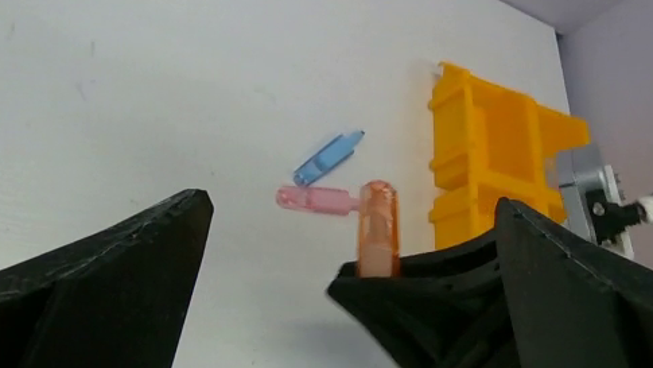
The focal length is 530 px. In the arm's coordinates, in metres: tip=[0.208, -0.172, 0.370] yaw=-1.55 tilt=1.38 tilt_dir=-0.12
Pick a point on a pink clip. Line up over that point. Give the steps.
Pink clip: pixel (303, 198)
Where the gripper would land: (99, 331)
Gap right in the image ≈ 0.166 m
Gap up in the image ≈ 0.146 m
Image right, in the arm's axes = (cos(yaw), sin(yaw)) = (cos(-1.55), sin(-1.55)) = (0.021, -1.000)
Image up, in the arm's axes = (-sin(yaw), cos(yaw)) = (1.000, 0.021)
Move = gap right * image right + gap up * image up = 0.166 * (0.021, -1.000) + 0.146 * (1.000, 0.021) = (0.149, -0.163) m
Target = tip + move = (0.208, -0.172) + (0.149, -0.163) = (0.357, -0.335) m
Distance to move = sqrt(0.149^2 + (-0.163)^2) = 0.221 m
Already lined up (within 0.02 m)? 0.221 >= 0.02, so no
